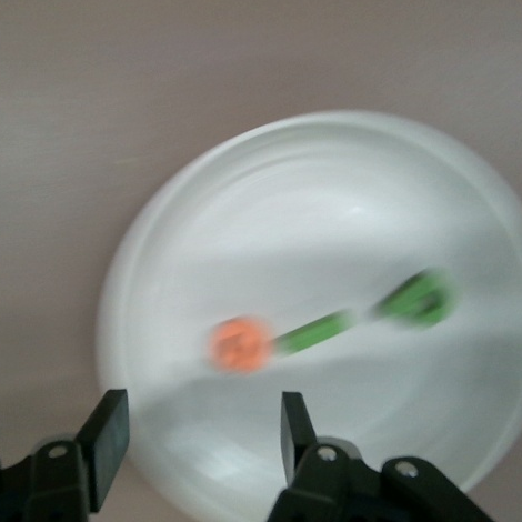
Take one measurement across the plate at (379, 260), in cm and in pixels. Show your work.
Actual span ≈ 15.8 cm
Edges: (293, 117), (341, 437)
Apparent span = sqrt((341 - 293)^2 + (437 - 117)^2) = 324 px
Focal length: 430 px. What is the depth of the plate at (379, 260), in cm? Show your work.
Depth = focal length * actual span / apparent span = 430 * 15.8 / 324 = 21.0 cm
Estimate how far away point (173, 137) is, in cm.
20.6
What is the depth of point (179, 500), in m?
0.224
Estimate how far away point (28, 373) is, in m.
0.214
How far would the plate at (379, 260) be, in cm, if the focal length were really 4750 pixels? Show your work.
Depth = focal length * actual span / apparent span = 4750 * 15.8 / 324 = 231.6 cm
